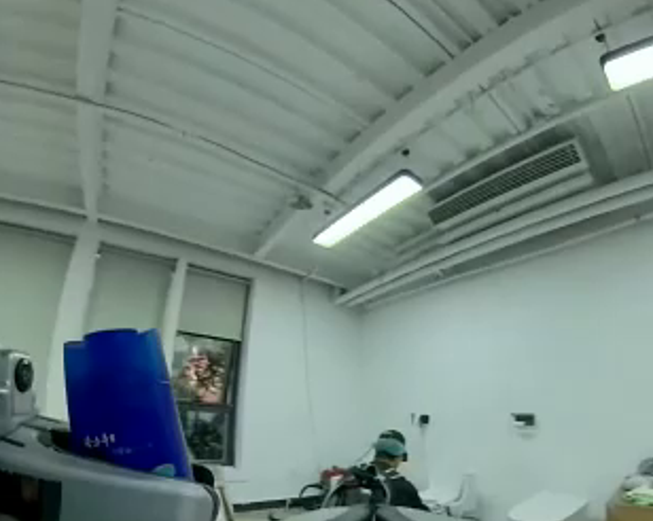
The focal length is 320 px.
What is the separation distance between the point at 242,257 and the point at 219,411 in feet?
5.580

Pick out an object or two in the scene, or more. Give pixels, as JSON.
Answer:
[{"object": "bottle", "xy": [126, 407]}]

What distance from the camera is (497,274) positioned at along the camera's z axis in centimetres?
270.0

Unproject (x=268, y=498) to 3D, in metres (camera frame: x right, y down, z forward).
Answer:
(-0.705, 2.419, 2.753)

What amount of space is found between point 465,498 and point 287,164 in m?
2.903

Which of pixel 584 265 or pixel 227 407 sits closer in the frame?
pixel 584 265

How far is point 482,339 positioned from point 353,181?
1.768 meters

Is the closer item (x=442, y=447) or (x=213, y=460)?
(x=442, y=447)

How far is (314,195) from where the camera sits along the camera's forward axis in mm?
2622

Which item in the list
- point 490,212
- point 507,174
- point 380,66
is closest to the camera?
point 380,66

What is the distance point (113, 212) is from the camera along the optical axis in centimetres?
290.2

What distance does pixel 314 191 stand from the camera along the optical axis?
2.394 meters

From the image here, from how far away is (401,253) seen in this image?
3.469 m

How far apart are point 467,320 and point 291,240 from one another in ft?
6.511

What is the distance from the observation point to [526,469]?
178.2cm

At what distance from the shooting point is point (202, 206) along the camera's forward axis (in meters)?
3.048

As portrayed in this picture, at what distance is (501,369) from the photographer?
2321mm

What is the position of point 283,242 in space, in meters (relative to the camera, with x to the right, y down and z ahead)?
(-0.469, -0.199, 3.573)
